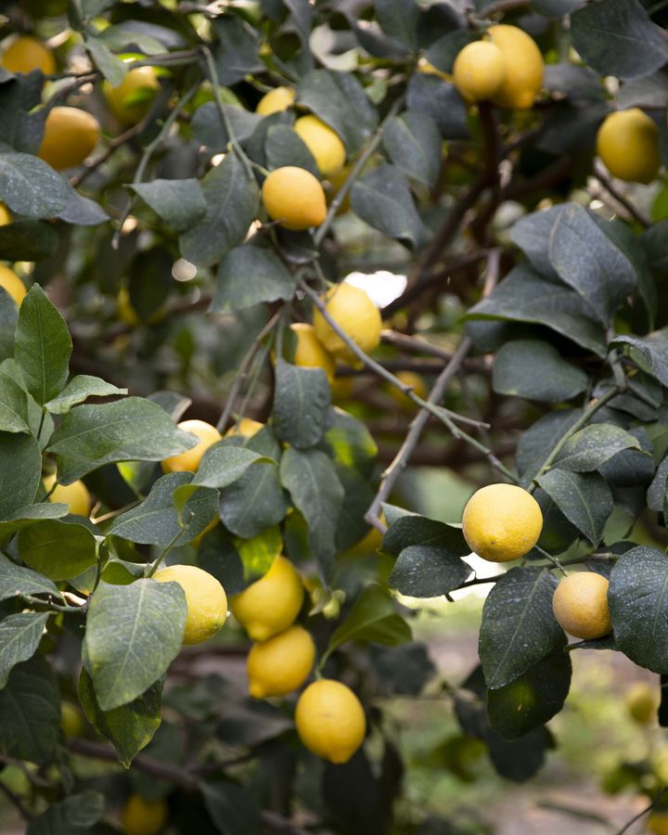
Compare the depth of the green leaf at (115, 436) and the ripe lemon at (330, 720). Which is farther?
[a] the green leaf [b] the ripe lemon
b

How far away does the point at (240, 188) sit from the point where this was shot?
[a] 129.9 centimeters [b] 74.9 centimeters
a

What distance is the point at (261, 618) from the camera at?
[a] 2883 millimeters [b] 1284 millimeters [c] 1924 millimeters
b

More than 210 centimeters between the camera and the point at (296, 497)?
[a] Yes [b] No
b

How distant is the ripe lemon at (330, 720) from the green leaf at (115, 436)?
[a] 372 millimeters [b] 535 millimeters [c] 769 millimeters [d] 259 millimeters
a

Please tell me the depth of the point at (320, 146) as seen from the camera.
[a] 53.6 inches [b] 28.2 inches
a

